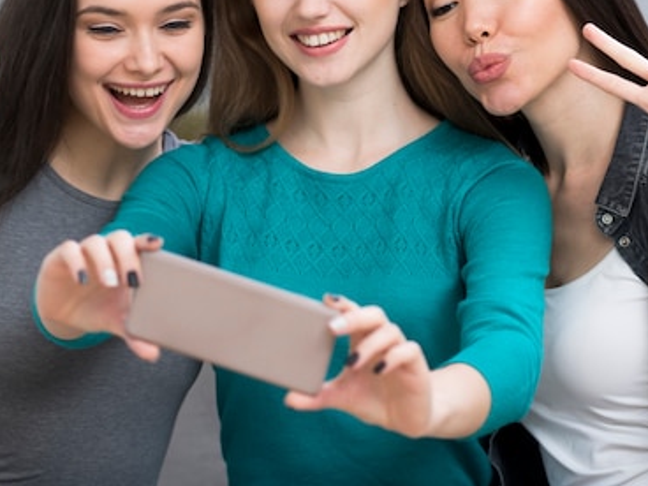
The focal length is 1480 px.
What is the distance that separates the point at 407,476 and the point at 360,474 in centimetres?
5

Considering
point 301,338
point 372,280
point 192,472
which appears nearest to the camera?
point 301,338

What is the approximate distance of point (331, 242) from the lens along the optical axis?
64.4 inches

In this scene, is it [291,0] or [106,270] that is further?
[291,0]

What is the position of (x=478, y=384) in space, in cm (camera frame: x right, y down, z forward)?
(14, 13, 137)

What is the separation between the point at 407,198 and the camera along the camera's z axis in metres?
1.64

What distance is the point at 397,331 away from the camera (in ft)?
4.13

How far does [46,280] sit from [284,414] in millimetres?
357

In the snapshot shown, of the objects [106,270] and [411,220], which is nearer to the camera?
[106,270]

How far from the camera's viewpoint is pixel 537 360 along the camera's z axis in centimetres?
146

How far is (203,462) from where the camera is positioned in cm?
211

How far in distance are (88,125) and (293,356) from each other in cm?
66

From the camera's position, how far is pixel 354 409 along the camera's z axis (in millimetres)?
1324

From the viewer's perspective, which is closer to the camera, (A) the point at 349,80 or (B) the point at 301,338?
(B) the point at 301,338

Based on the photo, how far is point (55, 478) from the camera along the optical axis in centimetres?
172

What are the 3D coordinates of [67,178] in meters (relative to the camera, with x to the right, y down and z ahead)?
(-0.31, -0.08, 1.77)

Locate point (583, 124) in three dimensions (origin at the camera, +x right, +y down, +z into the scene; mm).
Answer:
(301, -138, 1712)

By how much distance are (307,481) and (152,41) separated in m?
0.53

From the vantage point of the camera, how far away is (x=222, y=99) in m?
1.79

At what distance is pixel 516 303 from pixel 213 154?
0.44m

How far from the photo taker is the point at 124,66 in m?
1.69

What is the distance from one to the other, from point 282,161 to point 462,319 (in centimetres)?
32

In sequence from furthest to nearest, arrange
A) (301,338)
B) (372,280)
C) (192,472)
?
(192,472) > (372,280) > (301,338)
